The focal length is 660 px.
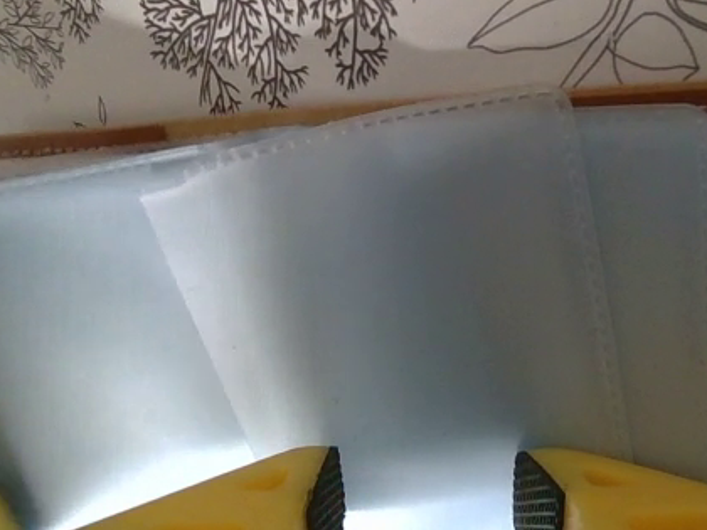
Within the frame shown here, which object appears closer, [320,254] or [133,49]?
[320,254]

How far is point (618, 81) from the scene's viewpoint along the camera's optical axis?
0.07 m

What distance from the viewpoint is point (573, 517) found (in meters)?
0.07

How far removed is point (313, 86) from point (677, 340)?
5.9 centimetres

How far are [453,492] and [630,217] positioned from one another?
48mm

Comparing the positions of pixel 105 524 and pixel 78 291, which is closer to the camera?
pixel 105 524

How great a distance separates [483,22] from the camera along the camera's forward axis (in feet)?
0.25

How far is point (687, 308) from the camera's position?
0.07 metres

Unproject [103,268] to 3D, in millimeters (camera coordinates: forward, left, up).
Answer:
(104, 37, 0)

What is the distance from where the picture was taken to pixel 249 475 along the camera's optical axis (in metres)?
0.08

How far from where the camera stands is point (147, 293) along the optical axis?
10.6cm

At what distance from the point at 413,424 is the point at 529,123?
0.149 feet

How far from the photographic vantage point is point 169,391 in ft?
0.37

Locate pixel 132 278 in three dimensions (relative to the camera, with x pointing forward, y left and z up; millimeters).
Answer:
(105, 33, -2)

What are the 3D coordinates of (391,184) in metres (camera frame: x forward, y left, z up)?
(0.079, -0.005, 0.010)

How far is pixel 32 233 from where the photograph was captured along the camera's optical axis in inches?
3.99

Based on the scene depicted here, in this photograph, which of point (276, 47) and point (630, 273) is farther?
point (276, 47)

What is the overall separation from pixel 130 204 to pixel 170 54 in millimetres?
26

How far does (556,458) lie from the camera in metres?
0.08

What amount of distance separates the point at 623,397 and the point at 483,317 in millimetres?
20

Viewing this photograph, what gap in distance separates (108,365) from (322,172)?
53mm
